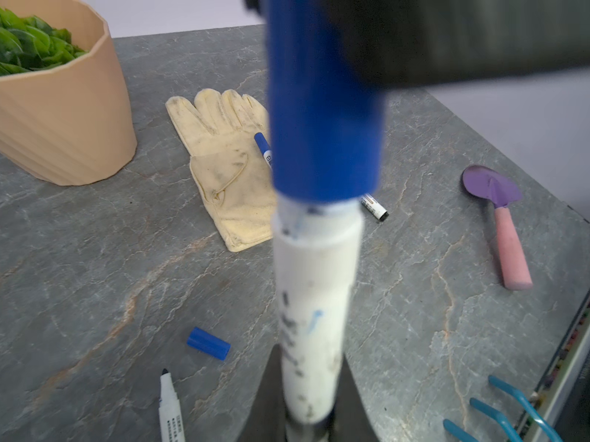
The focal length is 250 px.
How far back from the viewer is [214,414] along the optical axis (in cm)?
19.5

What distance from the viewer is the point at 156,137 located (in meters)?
0.326

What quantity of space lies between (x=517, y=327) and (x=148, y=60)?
614 millimetres

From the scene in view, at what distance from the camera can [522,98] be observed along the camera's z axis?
15.85 inches

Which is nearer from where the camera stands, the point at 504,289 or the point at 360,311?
the point at 360,311

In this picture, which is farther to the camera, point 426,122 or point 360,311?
point 426,122

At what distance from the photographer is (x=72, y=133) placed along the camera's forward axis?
21.6 centimetres

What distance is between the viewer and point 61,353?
20.0 cm

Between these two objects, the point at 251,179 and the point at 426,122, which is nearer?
the point at 251,179

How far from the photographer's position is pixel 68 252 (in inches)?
9.38

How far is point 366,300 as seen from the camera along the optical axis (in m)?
0.260

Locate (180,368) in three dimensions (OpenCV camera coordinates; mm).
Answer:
(-93, 112, 207)

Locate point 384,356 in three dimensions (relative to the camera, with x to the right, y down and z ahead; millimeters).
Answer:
(85, 120, 235)

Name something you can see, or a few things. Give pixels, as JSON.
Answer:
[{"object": "short blue plastic cap", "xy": [325, 114]}]

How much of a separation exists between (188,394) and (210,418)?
0.023m

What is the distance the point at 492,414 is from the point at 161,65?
581 mm

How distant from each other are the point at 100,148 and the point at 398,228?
1.105ft

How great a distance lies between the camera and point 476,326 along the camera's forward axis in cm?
26.4
